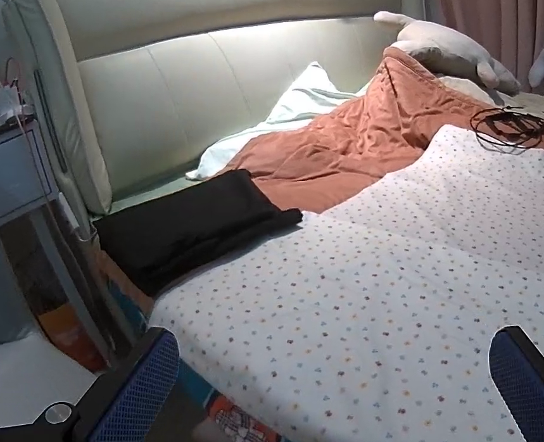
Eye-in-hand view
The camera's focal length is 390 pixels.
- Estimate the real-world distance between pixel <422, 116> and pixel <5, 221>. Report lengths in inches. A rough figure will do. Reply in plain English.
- About 41 in.
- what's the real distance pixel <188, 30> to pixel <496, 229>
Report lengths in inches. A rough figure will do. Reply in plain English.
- Roughly 39 in in a straight line.
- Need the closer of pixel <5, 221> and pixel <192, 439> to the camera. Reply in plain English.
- Pixel <5, 221>, I think.
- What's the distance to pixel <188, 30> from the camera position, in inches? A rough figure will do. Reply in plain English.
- I'd say 42 in.
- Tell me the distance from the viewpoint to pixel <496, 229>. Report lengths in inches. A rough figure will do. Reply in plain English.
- Somewhere near 22 in.
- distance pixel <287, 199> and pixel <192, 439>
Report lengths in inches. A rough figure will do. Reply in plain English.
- It's about 24 in.
